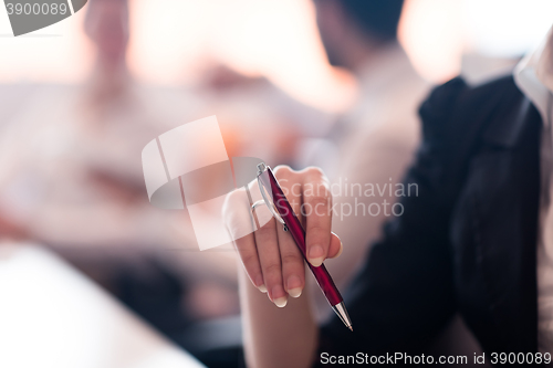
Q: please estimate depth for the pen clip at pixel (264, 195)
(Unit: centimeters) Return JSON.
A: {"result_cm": 26.7}
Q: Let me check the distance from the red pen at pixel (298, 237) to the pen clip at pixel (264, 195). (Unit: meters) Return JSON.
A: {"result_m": 0.038}
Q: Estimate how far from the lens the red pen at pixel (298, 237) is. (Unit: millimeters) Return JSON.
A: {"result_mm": 254}
